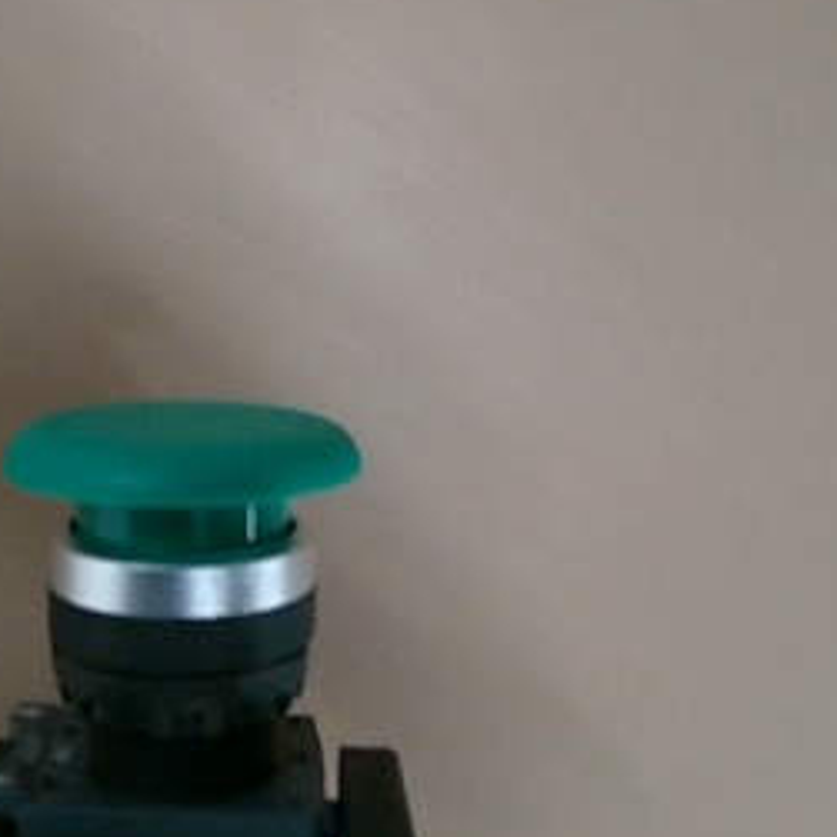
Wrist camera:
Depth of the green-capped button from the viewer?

132mm.

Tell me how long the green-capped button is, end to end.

37mm.

